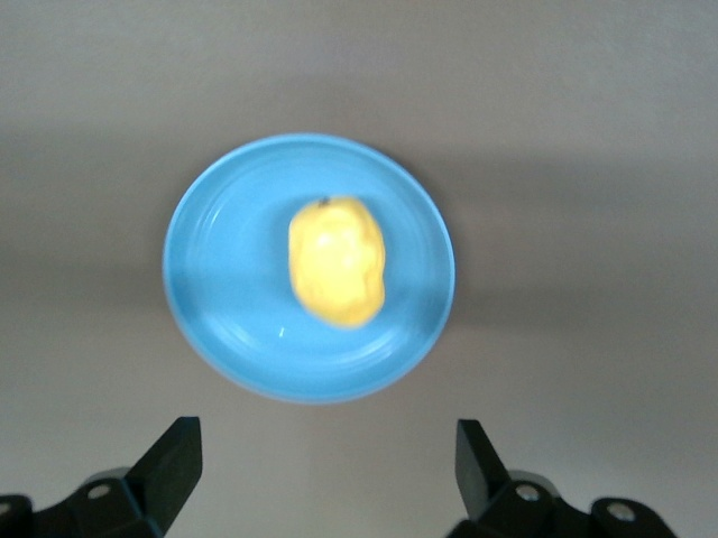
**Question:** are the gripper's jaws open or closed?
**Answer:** open

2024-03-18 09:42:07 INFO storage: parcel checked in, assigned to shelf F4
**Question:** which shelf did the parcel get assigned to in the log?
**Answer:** the parcel was assigned to shelf F4.

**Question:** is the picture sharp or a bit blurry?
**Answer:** a bit blurry

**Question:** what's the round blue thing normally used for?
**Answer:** serving or holding food

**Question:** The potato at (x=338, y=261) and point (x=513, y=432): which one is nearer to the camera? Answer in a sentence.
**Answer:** Pretty sure it's the potato at (x=338, y=261).

